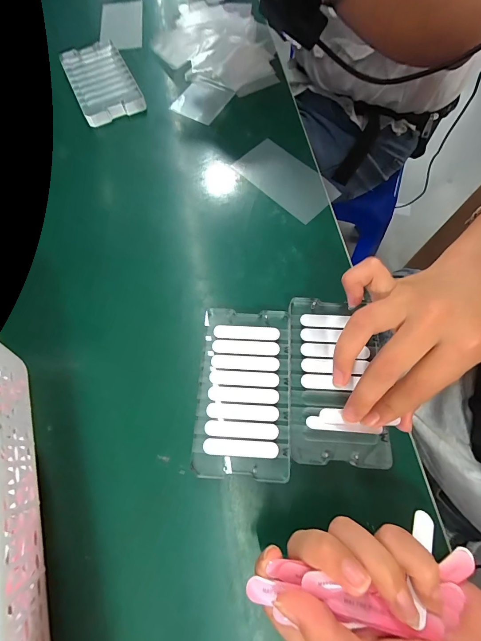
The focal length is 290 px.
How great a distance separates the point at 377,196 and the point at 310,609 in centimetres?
71.1

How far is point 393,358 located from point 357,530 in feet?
0.314

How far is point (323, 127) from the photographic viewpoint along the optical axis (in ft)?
1.743

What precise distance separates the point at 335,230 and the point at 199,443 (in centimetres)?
21.9

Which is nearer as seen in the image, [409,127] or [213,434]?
[213,434]

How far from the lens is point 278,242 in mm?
277

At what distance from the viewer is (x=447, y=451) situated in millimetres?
286

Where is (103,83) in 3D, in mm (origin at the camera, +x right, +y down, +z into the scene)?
(-158, -273, 337)

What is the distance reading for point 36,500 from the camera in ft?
0.636

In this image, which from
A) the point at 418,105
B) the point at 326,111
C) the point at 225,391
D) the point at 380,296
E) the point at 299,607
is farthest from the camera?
the point at 326,111

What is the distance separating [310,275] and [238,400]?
0.420ft

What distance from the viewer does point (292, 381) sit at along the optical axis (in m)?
0.219

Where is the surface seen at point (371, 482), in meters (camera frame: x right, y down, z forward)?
(0.093, 0.115, 0.207)

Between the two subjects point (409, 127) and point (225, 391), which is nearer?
point (225, 391)

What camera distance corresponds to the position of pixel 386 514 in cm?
19.7

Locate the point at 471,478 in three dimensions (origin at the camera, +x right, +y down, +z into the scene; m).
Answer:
(0.217, 0.148, 0.275)

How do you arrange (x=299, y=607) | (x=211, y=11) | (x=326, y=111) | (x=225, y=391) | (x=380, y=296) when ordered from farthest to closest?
(x=326, y=111) > (x=211, y=11) > (x=225, y=391) > (x=380, y=296) > (x=299, y=607)

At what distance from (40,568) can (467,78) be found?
0.772 meters

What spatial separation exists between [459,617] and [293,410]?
0.124m

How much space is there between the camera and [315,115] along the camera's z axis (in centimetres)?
53.6

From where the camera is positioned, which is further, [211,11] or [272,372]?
[211,11]

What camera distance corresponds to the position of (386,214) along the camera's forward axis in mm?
676

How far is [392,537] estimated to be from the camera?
14.8 centimetres
